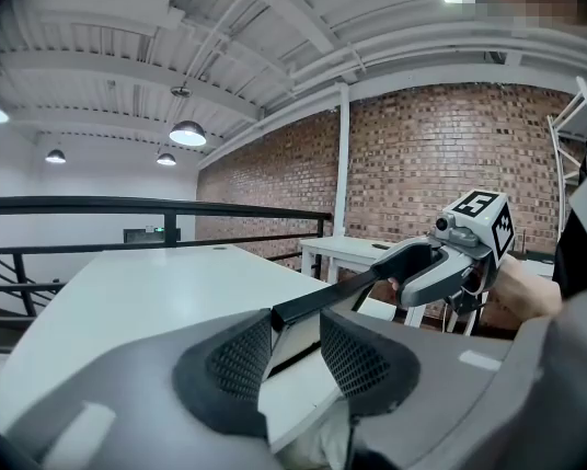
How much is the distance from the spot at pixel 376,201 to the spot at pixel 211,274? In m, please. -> 1.67
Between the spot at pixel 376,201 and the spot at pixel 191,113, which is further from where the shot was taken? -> spot at pixel 191,113
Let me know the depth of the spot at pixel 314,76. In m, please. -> 1.71
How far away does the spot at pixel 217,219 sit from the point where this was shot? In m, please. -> 4.21
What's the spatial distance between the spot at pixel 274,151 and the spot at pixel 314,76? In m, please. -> 1.35
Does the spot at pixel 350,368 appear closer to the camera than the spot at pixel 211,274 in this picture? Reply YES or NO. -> YES
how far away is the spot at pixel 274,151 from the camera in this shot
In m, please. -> 2.67
